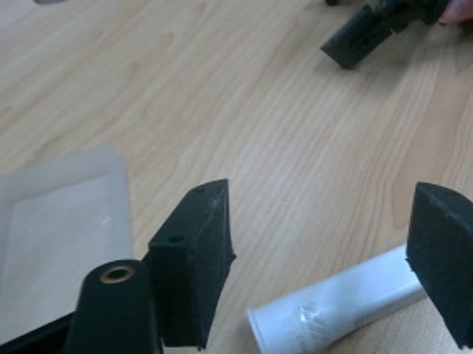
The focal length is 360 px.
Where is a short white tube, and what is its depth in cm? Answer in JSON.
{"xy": [337, 305], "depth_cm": 13.4}
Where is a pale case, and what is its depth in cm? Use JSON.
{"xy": [45, 239], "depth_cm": 18.9}
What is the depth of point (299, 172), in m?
0.197
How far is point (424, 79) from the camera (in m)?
0.229
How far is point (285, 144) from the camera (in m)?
0.210
